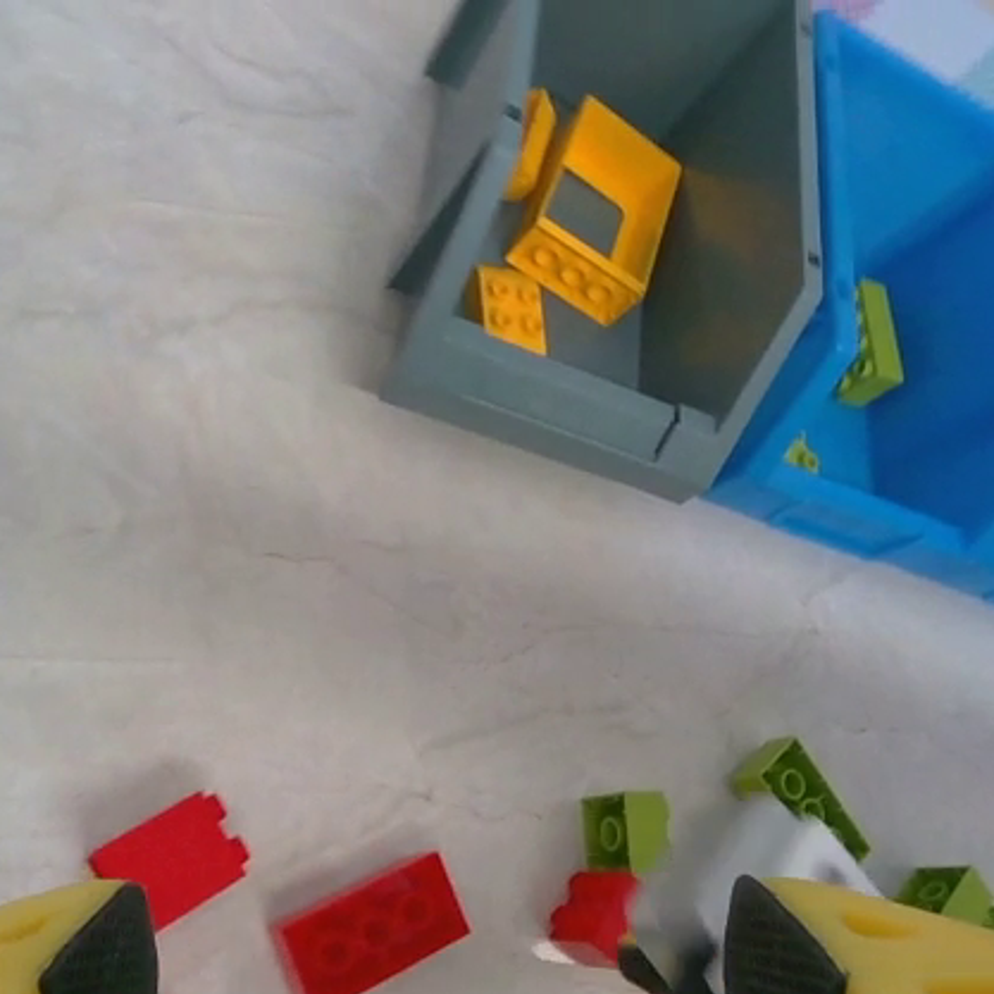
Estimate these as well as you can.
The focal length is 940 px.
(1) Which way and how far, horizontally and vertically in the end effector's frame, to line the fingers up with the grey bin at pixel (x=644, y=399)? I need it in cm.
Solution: Right 9.1 cm, down 3.5 cm
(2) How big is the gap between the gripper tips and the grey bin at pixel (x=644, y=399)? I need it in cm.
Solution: Around 33.7 cm
